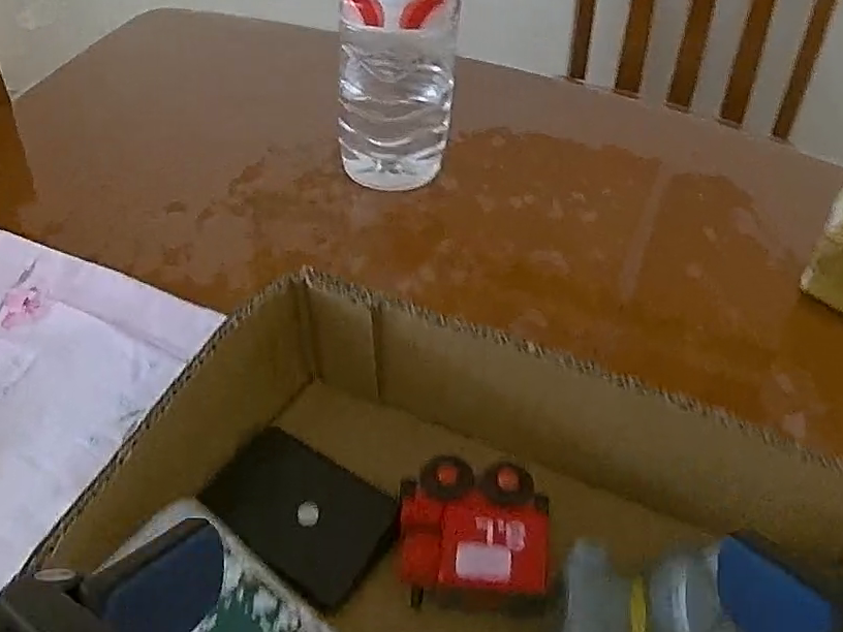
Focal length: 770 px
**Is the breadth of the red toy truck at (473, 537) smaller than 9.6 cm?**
Yes

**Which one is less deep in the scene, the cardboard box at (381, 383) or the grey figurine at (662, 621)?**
grey figurine

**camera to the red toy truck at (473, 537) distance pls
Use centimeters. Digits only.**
25

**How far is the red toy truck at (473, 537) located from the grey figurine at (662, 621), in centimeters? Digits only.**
7

